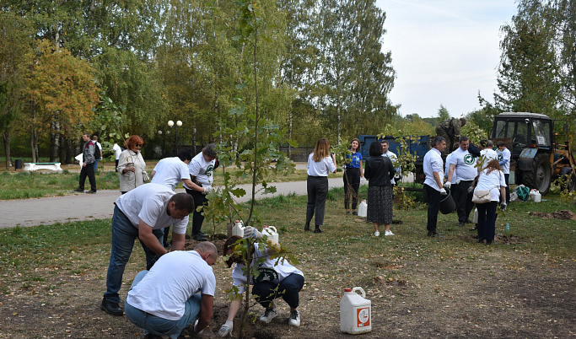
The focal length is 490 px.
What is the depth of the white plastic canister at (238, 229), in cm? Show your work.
Endpoints: (238, 220), (238, 236)
True span ≈ 25.2 cm
Span in pixels = 236 − 220 = 16 px
Distance from the camera = focal length × true span / span in pixels = 490 × 25.2 / 16 = 771.8 cm
